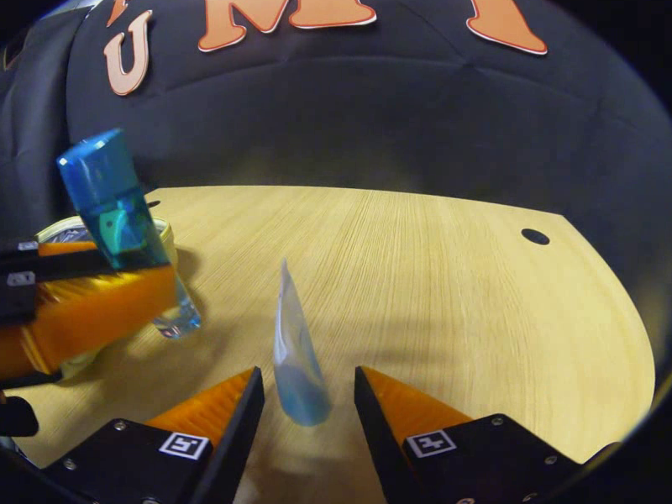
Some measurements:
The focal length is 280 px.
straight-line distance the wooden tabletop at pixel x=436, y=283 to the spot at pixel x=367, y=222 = 160 millimetres
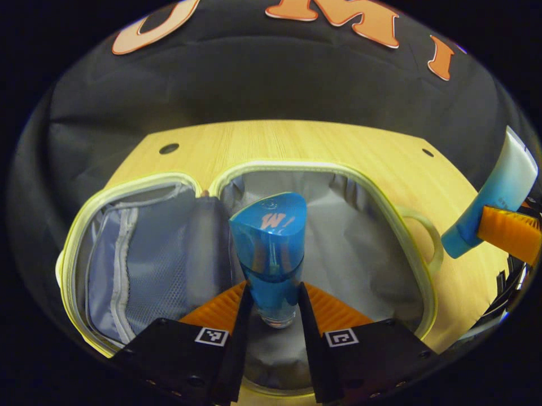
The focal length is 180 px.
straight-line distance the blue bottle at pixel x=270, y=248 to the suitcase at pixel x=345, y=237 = 199 millimetres
